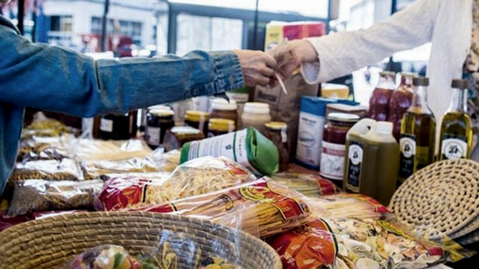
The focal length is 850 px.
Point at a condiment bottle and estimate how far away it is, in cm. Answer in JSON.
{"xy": [417, 132], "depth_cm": 168.6}
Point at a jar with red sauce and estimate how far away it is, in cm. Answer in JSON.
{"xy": [336, 145], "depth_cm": 177.9}
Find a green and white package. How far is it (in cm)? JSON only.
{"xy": [237, 150], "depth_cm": 173.7}
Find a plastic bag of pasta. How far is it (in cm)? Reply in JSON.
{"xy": [244, 204], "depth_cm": 139.5}
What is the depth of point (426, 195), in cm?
157.3
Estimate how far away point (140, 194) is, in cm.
149.8
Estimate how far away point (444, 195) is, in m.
1.545
